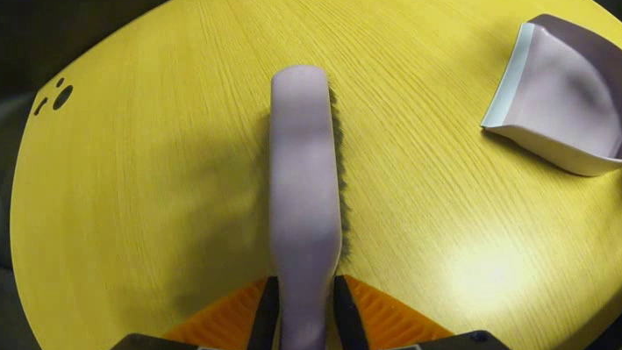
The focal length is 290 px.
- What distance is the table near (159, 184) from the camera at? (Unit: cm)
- 19.3cm, roughly.
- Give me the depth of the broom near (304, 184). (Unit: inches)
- Looks like 5.2in.
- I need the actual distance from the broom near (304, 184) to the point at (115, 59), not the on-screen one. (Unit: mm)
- They're about 362mm apart.
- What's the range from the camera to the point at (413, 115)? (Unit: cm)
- Around 17.9cm.
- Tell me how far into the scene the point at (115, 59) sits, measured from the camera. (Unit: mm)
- Somewhere near 289mm.
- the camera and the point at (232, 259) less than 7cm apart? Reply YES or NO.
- NO
